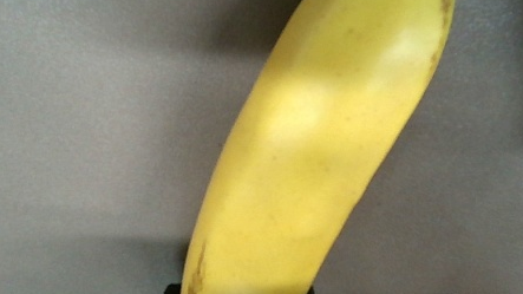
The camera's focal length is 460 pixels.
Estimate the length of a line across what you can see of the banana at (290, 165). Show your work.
True span ≈ 3.5 cm
Edge pixels: (228, 138), (360, 197)
Span in pixels = sqrt((360 - 228)^2 + (197 - 138)^2) = 145 px
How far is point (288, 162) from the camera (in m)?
0.103
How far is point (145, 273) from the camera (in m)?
0.157
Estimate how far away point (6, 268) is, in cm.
15.5
